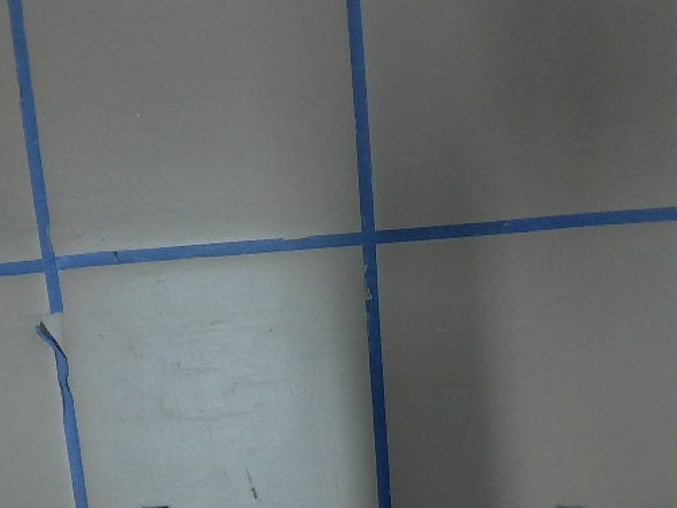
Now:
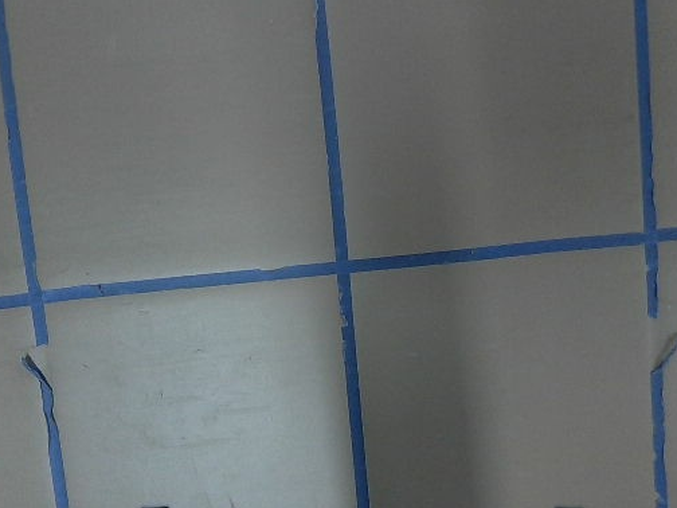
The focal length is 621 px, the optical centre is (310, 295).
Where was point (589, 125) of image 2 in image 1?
[634, 91]
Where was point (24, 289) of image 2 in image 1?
[38, 255]
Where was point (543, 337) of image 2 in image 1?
[575, 315]
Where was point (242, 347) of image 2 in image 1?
[262, 319]
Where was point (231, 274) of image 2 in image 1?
[252, 243]
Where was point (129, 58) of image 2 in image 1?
[148, 11]
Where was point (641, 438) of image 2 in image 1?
[672, 420]
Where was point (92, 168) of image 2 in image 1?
[108, 129]
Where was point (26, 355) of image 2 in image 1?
[39, 323]
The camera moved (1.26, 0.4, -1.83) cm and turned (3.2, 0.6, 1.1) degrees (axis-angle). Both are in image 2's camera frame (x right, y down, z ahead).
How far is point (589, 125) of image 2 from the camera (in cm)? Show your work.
Same point in image 1: (634, 91)
Lens distortion: small
With the camera's turn undone = (634, 91) rotated by (-3.2, -0.6, -1.1) degrees = (617, 124)
Shift in x = 617 − 589 = 28 px
Pixels from centre = 617 − 310 = 307 px
Depth = (focal length × move right − pixels from centre × move ahead) ÷ shift = (621 × 1.26 − 307 × (-1.83)) ÷ 28 = (782.46 − (-561.81)) ÷ 28 = 1344.27 ÷ 28 = 48.0 cm
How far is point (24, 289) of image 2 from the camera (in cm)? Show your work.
Same point in image 1: (38, 255)
Lens distortion: small
With the camera's turn undone = (38, 255) rotated by (-3.2, -0.6, -1.1) degrees = (30, 295)
Shift in x = 30 − 24 = 6 px, too small to triangulate
Estimated depth ≈ 48.6 cm
